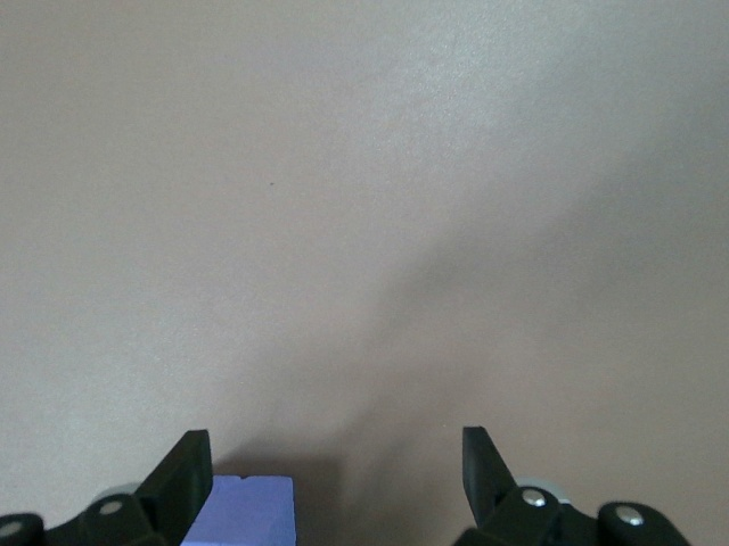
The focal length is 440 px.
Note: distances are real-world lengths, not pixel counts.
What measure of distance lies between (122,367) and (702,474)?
0.333m

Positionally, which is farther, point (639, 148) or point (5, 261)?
point (5, 261)

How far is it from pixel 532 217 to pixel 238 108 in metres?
0.169

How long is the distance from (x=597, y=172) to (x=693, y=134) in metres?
0.052

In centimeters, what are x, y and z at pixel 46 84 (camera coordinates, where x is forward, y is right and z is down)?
(24.2, -17.8, -10.6)

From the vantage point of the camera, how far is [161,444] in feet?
0.840

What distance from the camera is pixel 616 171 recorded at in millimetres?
232

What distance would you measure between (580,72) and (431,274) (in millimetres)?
132

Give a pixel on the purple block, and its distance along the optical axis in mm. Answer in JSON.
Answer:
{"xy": [244, 512], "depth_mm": 219}

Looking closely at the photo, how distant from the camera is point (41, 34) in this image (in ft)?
0.787

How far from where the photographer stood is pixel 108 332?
0.252m

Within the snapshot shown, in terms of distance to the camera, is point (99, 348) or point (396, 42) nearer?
point (396, 42)

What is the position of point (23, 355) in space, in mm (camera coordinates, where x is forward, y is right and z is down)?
(255, -201, 47)

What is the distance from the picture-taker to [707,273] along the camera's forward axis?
234mm

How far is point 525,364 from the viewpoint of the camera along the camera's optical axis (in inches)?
9.54

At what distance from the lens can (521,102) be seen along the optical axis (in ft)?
0.759

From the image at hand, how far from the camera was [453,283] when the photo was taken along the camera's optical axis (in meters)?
0.241
